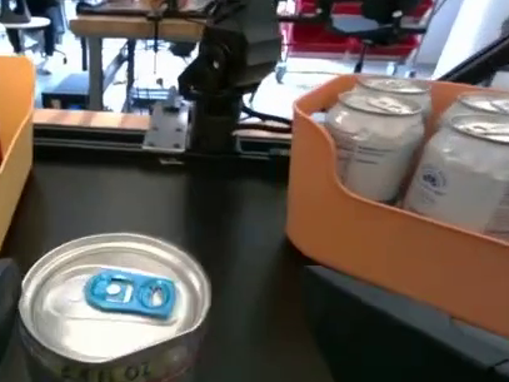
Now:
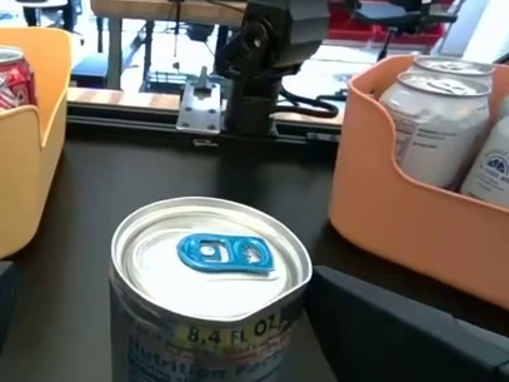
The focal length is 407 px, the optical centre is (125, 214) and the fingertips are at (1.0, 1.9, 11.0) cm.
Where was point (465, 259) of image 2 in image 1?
[406, 270]
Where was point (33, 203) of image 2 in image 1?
out of view
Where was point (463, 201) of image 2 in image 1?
[397, 213]
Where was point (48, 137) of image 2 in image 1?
[6, 163]
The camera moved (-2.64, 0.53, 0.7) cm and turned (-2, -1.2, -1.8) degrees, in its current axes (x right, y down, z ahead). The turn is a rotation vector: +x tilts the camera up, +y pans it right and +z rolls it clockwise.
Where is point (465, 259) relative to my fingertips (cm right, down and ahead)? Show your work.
Match in image 1: (406, 270)
Lens distortion: small
Without the rotation = (406, 270) rotated by (2, 1.2, 1.8) degrees = (416, 265)
Shift in x = 416 - 465 = -49 px
Pixels from centre = 416 - 125 = 291 px
Depth = (focal length * move right - pixels from centre * move ahead) / shift = (407 * (-2.64) - 291 * 0.7) / (-49) = (-1074.48 - 203.7) / (-49) = -1278.18 / (-49) = 26.1 cm
Right of the camera ~ 22.2 cm
Down from the camera ~ 2.9 cm
From the fingertips = (right, down, depth) - fingertips = (22.2, 2.9, 26.1) - (1.0, 1.9, 11.0) = (21.2, 1.0, 15.1) cm
Between the fingers? no
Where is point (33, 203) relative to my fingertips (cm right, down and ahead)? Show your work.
Match in image 1: out of view, so can't triangulate
Depth by eye ~ 29.5 cm
Right of the camera = (x - centre x) * depth / focal length = (33 - 125) * 29.5 / 407 = -6.7 cm
Down from the camera = (y - centre y) * depth / focal length = (203 - 214) * 29.5 / 407 = -0.8 cm
From the fingertips = (right, down, depth) - fingertips = (-6.7, -0.8, 29.5) - (1.0, 1.9, 11.0) = (-7.7, -2.7, 18.5) cm
Between the fingers? no
